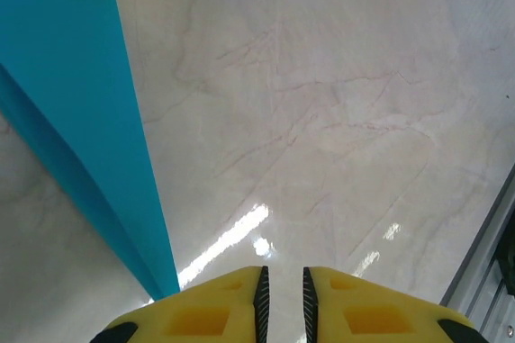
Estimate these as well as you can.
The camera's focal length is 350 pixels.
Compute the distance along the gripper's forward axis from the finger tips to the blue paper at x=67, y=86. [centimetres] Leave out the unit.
3.9
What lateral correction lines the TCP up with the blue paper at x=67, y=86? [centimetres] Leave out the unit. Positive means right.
-6.8
